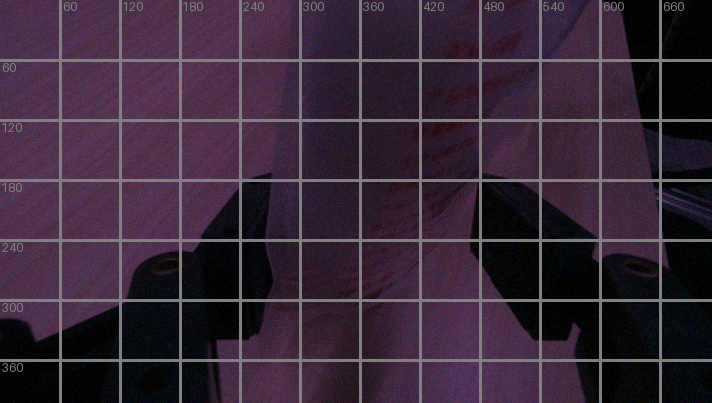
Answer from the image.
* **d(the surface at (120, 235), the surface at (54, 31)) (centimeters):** 17.0
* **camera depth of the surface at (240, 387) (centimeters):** 12.0
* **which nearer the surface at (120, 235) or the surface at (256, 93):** surface at (120, 235)
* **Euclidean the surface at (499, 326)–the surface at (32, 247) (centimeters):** 18.4
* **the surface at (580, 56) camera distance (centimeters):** 30.5
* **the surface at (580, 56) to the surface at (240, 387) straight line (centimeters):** 34.5
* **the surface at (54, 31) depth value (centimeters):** 22.5
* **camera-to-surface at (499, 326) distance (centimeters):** 14.4
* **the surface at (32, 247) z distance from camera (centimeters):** 13.8
